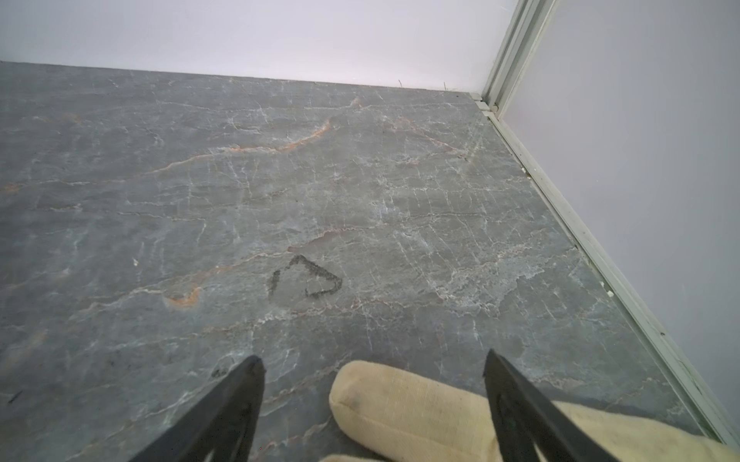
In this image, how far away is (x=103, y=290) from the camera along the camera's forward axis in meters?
0.162

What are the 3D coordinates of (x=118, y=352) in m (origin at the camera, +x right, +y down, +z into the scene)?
(-0.142, 0.068, 0.144)

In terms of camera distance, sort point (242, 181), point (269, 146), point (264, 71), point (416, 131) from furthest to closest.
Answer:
point (264, 71), point (416, 131), point (269, 146), point (242, 181)

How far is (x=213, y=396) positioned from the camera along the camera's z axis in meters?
0.070

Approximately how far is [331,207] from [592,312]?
216 millimetres

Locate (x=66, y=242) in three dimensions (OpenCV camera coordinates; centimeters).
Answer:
(-21.3, 1.3, 17.9)

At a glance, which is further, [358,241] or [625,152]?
[625,152]

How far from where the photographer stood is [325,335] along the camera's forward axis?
161 millimetres

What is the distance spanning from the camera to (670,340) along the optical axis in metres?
0.209

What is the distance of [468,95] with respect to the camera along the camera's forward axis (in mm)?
398

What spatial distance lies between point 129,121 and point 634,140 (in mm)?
508

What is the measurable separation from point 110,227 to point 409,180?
0.798ft

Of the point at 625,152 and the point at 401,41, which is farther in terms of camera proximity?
the point at 401,41

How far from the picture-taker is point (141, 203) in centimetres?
20.6

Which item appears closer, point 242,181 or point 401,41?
point 242,181

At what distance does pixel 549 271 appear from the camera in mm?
212

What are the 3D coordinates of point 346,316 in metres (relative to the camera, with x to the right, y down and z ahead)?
(-0.018, 0.058, 0.169)

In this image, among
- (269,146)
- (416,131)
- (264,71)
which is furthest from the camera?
(264,71)

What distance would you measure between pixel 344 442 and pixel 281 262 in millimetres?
109

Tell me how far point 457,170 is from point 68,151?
0.366m

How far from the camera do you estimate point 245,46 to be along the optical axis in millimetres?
355

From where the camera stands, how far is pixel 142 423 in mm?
127

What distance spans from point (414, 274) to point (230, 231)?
14.4 cm
